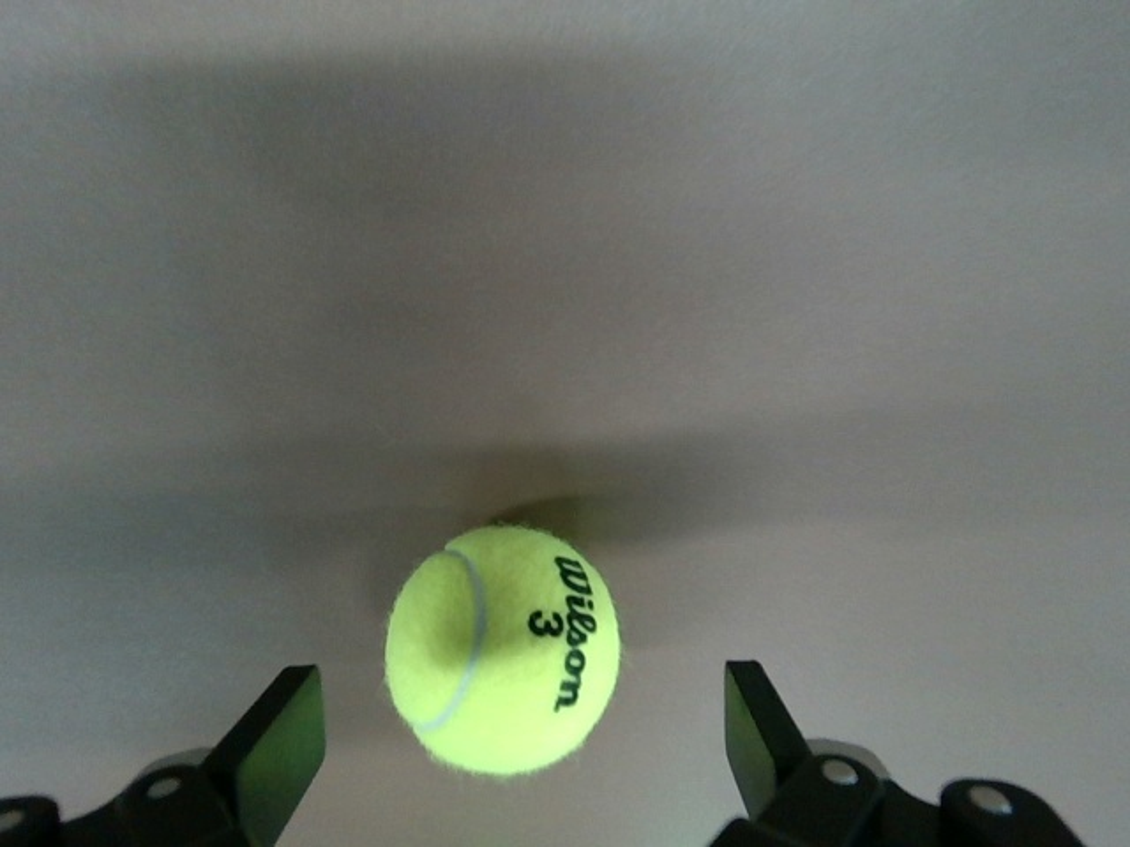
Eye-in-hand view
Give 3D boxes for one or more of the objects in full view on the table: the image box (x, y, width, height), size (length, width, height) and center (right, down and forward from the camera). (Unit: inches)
- yellow tennis ball: [385, 526, 235, 250]; [2.4, 1.9, 2.4]; [-0.7, 2.2, 7.6] in

